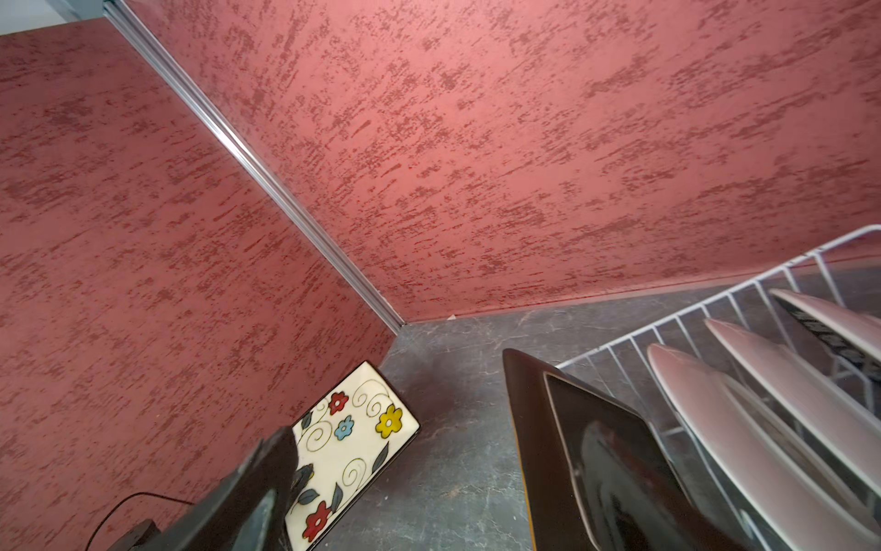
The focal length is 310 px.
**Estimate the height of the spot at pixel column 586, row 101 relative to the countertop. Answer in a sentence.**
Its height is 31.2 centimetres.

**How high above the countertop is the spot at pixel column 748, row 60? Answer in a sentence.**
It's 26.8 centimetres up.

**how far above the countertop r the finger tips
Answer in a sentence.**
The tips are 36.2 centimetres up.

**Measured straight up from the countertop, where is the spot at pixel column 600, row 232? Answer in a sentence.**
Its height is 12.0 centimetres.

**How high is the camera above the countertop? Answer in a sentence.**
It's 43.4 centimetres up.

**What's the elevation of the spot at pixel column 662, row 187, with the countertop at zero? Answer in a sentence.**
Its height is 16.2 centimetres.

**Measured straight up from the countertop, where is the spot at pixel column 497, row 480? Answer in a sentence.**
It's 0.0 centimetres up.

